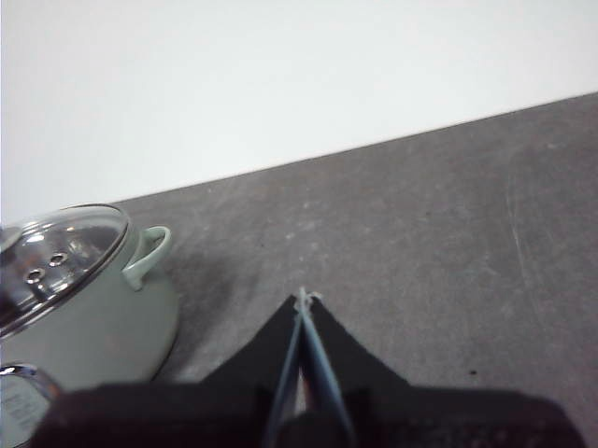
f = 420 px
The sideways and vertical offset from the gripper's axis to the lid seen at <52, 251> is 27.2 centimeters to the left and 12.1 centimeters down.
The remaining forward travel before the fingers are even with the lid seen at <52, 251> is 29.8 centimeters.
